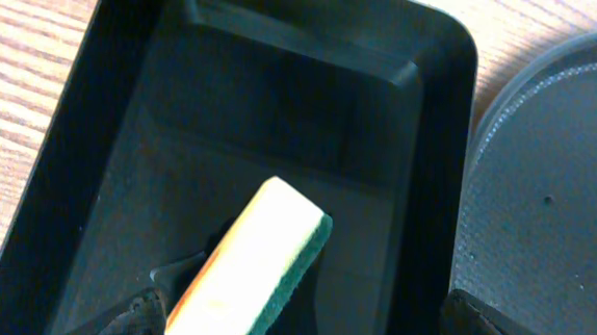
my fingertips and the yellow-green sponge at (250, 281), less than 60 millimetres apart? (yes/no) Yes.
